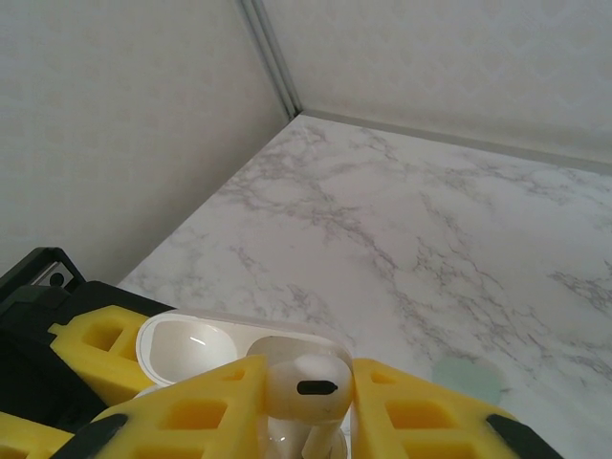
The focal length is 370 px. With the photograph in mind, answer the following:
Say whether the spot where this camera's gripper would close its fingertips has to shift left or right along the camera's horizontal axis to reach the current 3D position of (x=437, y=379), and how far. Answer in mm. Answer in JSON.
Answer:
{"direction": "right", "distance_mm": 130}

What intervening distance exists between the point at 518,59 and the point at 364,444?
21.18 inches

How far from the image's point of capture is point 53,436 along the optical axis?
0.306 feet

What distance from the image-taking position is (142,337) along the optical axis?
0.10 meters

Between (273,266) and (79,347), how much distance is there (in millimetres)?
439

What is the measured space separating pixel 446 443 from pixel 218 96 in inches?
30.08

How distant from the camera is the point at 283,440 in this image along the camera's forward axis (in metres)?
0.10

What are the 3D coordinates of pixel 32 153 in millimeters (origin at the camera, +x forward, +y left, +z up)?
(540, 401, 111)

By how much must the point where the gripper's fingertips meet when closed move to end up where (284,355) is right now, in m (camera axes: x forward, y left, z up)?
(0.001, 0.007, 0.004)

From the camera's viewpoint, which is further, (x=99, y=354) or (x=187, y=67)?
(x=187, y=67)

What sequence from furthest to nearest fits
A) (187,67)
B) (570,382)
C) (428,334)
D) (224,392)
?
(187,67)
(428,334)
(570,382)
(224,392)

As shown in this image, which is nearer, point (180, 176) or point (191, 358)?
point (191, 358)

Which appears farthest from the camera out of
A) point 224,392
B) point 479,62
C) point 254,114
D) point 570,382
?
point 254,114

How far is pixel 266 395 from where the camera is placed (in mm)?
87

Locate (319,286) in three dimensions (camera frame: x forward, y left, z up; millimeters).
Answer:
(498, -16, -76)

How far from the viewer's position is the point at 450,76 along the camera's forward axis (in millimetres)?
549

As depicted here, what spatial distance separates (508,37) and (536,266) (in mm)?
280

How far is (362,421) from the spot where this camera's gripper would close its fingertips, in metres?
0.03

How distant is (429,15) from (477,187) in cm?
24.2

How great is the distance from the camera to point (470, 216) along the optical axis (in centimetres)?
49.0

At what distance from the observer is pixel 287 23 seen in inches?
27.29

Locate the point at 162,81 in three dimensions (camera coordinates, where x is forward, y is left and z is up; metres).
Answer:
(0.644, 0.253, 0.256)

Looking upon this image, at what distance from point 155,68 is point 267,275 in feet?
1.32

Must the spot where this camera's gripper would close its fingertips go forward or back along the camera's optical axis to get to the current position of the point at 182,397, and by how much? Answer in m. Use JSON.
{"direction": "back", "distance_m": 0.024}

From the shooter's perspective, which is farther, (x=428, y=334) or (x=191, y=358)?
(x=428, y=334)

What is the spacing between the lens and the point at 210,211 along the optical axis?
0.69 metres

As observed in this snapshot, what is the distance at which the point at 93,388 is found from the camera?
0.388 feet
